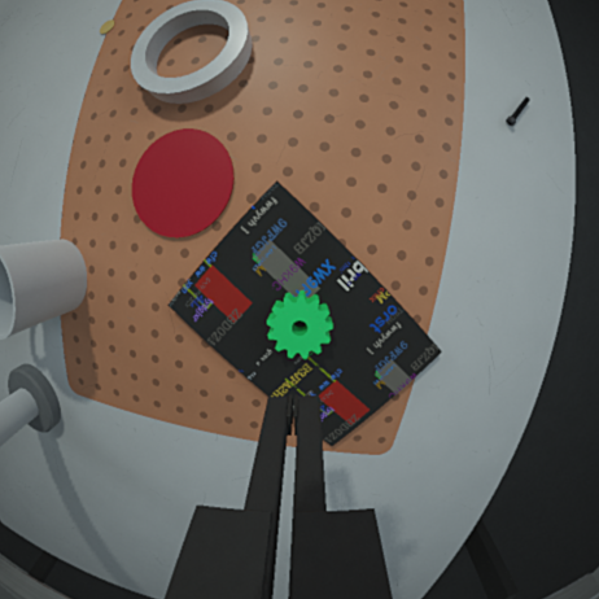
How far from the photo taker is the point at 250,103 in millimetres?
216

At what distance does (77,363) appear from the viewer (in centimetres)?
26.9

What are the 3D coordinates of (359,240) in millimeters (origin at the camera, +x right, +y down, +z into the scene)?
(47, -46, 237)

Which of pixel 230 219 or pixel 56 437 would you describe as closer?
pixel 230 219

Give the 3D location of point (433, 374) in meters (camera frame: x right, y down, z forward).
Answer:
(0.122, 0.068, 0.258)

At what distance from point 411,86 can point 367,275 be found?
0.170 m

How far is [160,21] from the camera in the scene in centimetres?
17.6

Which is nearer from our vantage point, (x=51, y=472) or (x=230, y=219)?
(x=230, y=219)

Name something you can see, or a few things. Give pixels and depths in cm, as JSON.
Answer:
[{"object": "book", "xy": [327, 270], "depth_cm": 23.1}, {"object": "mug", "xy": [34, 284], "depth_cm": 17.9}, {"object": "coaster", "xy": [183, 183], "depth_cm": 22.7}, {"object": "coin", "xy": [106, 26], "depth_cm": 19.2}, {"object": "gear", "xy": [298, 335], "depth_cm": 22.3}, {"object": "bolt", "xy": [517, 112], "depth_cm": 19.8}]

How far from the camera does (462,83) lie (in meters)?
0.203

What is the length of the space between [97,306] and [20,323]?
3.47 inches

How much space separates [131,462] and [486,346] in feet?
1.335

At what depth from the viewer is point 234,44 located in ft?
0.601

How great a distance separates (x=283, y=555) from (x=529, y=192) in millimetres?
521

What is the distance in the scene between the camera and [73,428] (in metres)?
0.290

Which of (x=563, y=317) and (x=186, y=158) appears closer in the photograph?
(x=186, y=158)

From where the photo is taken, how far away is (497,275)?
0.780ft

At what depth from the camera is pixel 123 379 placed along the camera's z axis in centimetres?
27.0
